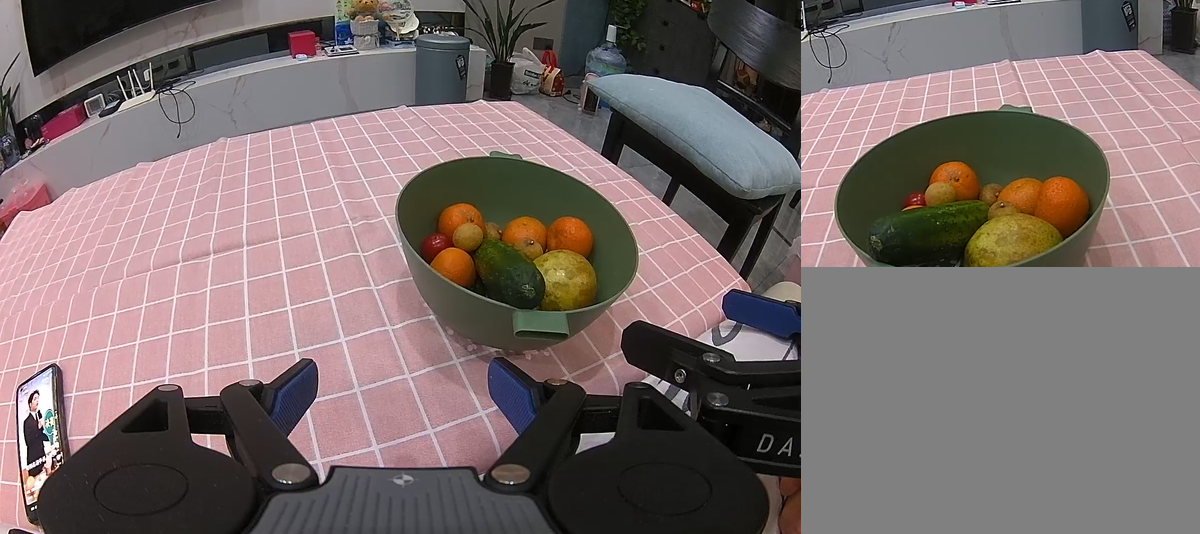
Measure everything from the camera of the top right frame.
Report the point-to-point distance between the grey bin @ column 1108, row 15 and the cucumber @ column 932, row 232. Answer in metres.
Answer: 1.530
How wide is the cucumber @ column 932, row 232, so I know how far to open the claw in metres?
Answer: 0.040
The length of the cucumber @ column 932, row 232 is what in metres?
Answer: 0.077
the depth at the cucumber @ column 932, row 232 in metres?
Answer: 0.278
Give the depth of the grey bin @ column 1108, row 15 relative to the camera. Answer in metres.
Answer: 1.556
